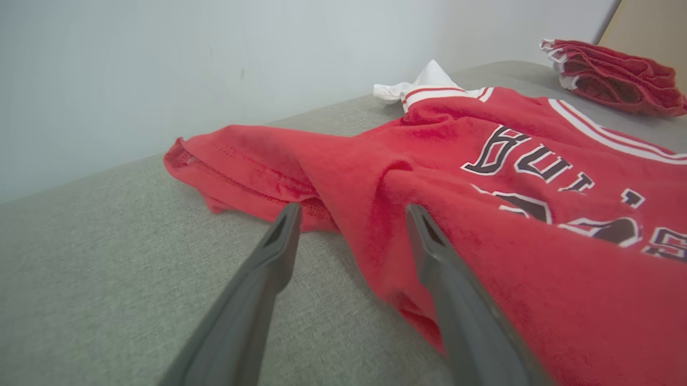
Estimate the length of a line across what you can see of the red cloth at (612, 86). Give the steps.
Real size ≈ 5.9 cm
Endpoints: (607, 105), (621, 52)
Size in pixels = √((621 - 607)² + (105 - 52)²) = 55 px
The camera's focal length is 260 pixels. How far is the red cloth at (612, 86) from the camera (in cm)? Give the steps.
Depth = focal length × real size / size in pixels = 260 × 5.9 / 55 = 27.9 cm
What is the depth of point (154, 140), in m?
0.36
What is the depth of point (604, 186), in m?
0.16
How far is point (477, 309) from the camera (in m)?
0.06
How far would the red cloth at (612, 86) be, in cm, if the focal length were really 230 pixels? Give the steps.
Depth = focal length × real size / size in pixels = 230 × 5.9 / 55 = 24.7 cm
